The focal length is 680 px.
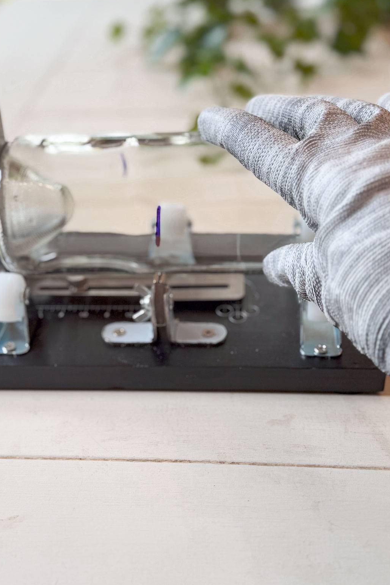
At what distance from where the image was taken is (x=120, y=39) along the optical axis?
1072 mm

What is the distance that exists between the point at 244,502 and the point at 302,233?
0.56ft

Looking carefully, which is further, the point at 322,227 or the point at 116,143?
the point at 116,143

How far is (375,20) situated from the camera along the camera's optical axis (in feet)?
3.49

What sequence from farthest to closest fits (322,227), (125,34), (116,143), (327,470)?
(125,34)
(116,143)
(327,470)
(322,227)

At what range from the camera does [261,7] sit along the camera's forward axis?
3.73ft

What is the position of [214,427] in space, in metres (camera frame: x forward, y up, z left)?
(0.39, -0.08, -0.01)

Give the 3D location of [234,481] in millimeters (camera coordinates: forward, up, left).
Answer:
(356, -98, -20)

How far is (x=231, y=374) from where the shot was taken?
0.41 meters

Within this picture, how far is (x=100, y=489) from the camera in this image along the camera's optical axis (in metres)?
0.35

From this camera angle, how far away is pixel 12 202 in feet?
1.35

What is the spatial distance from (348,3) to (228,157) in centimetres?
71

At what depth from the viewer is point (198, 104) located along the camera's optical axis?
2.89ft

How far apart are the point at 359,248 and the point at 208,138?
0.13 metres

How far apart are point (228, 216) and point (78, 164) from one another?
13cm

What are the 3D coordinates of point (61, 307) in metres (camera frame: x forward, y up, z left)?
(0.46, -0.01, 0.09)

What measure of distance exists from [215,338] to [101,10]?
99 centimetres

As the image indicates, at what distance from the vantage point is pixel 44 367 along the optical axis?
41cm

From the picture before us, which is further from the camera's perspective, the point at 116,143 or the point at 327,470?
the point at 116,143

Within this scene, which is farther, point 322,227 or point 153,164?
point 153,164

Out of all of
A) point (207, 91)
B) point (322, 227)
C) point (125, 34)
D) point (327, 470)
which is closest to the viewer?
point (322, 227)

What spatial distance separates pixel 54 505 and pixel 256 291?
0.65 feet

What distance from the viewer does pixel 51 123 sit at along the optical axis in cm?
81
